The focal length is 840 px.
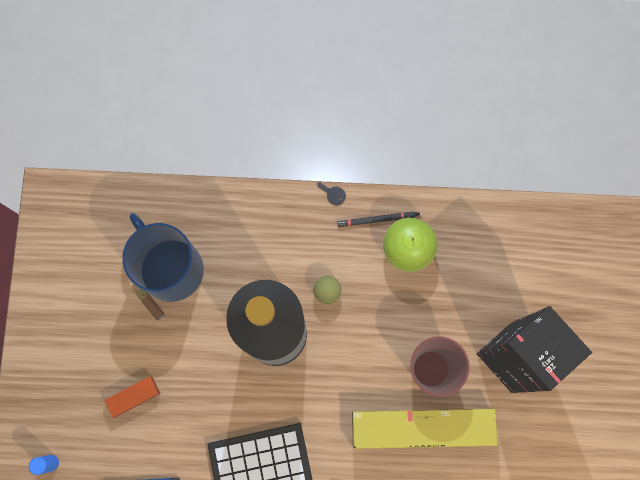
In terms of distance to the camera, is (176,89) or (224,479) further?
(176,89)

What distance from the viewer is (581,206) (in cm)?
122.0

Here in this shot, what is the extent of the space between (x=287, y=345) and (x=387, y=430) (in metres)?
0.255

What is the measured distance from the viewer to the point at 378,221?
3.969 feet

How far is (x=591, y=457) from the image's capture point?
3.783 feet

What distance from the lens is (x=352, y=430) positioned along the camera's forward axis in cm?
115.5

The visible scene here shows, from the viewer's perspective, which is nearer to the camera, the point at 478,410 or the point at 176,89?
the point at 478,410

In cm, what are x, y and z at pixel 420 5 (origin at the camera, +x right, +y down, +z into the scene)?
(26.2, -61.1, 219.4)

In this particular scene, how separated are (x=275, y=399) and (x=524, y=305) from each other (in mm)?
375

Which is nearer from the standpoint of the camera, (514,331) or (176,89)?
(514,331)

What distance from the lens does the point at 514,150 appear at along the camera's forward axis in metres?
2.118

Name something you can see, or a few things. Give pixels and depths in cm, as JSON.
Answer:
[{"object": "pen", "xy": [377, 219], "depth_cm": 120.8}, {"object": "block", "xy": [132, 396], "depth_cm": 115.2}]

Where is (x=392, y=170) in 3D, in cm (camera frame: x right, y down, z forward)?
(18.2, -17.4, 210.9)

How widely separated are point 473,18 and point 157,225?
4.465ft

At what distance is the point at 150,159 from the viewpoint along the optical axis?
2116mm

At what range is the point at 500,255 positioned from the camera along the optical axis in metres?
1.207

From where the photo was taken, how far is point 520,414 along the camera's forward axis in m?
1.164

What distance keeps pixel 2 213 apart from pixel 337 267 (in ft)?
2.293
